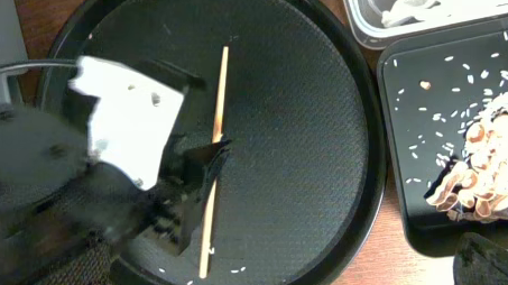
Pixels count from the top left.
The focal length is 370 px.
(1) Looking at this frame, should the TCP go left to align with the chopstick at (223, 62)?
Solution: Yes.
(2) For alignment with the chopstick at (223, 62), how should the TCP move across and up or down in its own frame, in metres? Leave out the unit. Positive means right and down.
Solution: -0.056, 0.028
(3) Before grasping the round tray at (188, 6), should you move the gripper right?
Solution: No.
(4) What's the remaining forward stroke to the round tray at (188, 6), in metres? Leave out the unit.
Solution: 0.297
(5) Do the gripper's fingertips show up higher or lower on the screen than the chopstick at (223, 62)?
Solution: Lower.
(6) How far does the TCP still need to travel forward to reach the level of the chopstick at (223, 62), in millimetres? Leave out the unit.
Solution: 273
